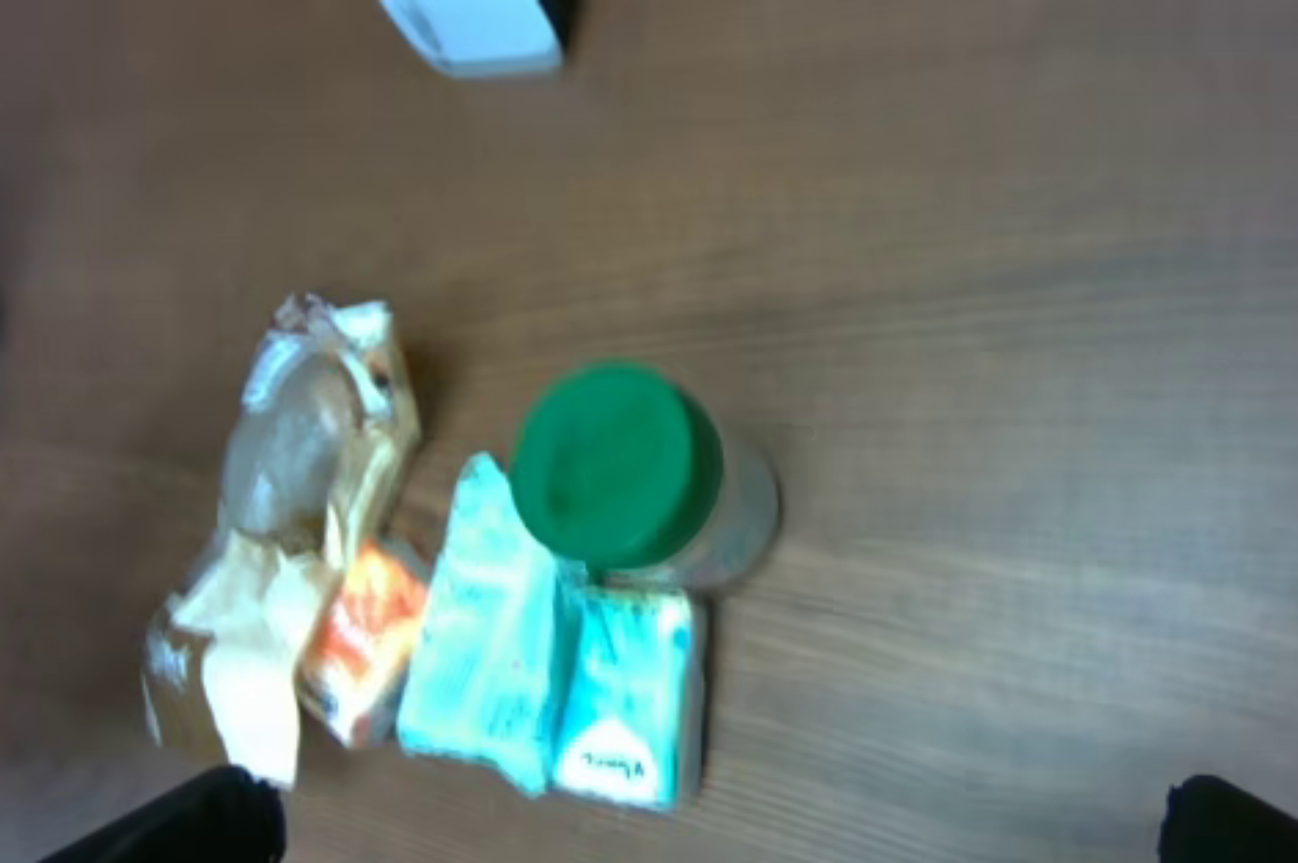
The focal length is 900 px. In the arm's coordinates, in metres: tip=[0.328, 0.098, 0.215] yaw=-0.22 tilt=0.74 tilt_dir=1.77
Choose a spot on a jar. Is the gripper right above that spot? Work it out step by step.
Jar: pixel (644, 490)
Where the gripper would land: (973, 744)
Offset right in the picture: about -0.084 m
Offset up in the picture: about 0.075 m
Picture right, in the arm's axes = (cos(yaw), sin(yaw)) = (cos(-0.22), sin(-0.22)) = (0.976, -0.218)
Picture up, in the arm's axes = (-sin(yaw), cos(yaw)) = (0.218, 0.976)
Move = offset right * picture right + offset up * picture up = -0.084 * (0.976, -0.218) + 0.075 * (0.218, 0.976) = (-0.066, 0.092) m
Goal = tip + move = (0.328, 0.098) + (-0.066, 0.092) = (0.262, 0.190) m
Distance to move = sqrt((-0.066)^2 + 0.092^2) = 0.113 m
Lined up (within 0.02 m)? 0.113 >= 0.02, so no
